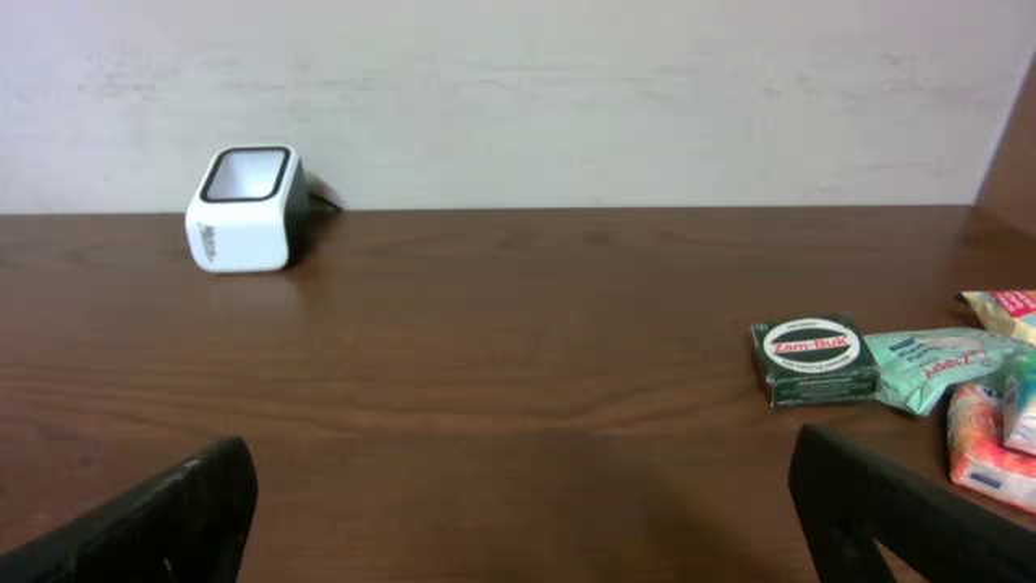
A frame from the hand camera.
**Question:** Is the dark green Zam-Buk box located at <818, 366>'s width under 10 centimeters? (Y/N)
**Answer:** Y.

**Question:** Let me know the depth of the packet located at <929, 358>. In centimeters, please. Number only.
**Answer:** 33.8

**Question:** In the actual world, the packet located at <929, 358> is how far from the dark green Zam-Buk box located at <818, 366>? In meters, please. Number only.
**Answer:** 0.077

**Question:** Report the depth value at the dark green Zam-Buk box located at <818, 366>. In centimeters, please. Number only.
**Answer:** 33.2

